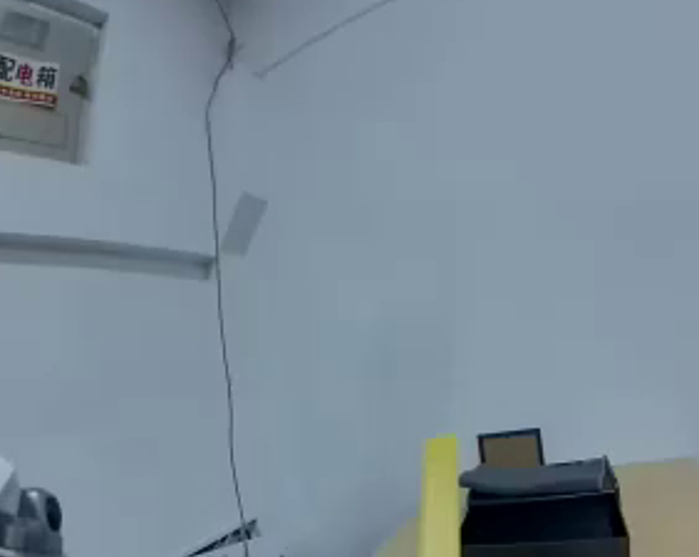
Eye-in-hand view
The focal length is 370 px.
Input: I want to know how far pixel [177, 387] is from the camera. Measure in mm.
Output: approximately 1005 mm
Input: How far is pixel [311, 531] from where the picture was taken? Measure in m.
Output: approximately 1.003 m
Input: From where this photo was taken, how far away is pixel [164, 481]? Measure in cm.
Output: approximately 86.0 cm
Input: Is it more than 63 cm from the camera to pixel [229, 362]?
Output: yes
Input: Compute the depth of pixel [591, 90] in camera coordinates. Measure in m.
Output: approximately 0.758 m
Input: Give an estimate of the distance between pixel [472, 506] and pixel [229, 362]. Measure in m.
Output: approximately 0.903 m
